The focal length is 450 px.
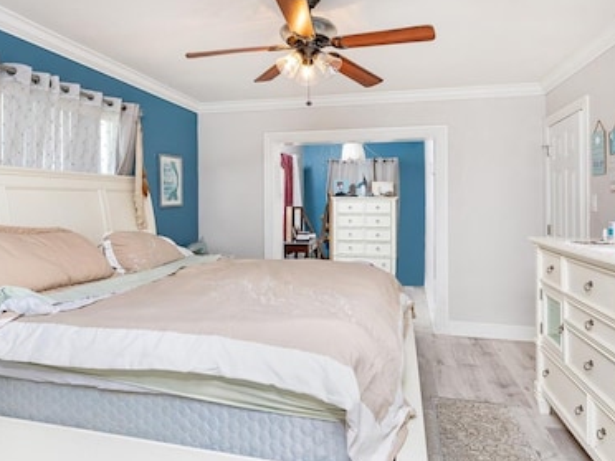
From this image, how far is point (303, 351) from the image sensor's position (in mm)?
1389

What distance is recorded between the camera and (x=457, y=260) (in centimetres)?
439

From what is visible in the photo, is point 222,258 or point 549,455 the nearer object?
point 549,455

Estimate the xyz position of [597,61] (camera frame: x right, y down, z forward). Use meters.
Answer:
(1.91, -1.13, 3.06)

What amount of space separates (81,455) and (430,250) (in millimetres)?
3756

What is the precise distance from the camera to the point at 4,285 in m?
1.85

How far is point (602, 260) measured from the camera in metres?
1.91

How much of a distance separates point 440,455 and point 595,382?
0.79m

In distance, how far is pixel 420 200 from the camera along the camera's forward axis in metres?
6.90

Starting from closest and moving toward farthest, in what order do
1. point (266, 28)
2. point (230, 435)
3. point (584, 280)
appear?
1. point (230, 435)
2. point (584, 280)
3. point (266, 28)

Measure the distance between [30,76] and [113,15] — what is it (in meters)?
0.62

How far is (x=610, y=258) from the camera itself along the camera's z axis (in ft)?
6.17

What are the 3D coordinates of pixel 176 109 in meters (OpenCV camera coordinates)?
(-1.32, -1.21, 4.38)

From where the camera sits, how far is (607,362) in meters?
1.97

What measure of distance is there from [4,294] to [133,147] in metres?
2.03

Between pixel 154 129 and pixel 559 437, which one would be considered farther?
pixel 154 129

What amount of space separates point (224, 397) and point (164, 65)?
2799 millimetres

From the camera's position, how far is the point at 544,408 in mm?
2768

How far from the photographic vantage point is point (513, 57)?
336 centimetres

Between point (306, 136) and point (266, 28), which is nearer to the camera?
point (266, 28)

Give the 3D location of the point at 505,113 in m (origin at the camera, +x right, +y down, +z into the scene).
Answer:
(1.79, -1.08, 4.19)

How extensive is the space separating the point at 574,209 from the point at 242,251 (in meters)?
3.06

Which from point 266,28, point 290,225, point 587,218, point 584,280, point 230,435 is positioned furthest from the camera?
point 290,225
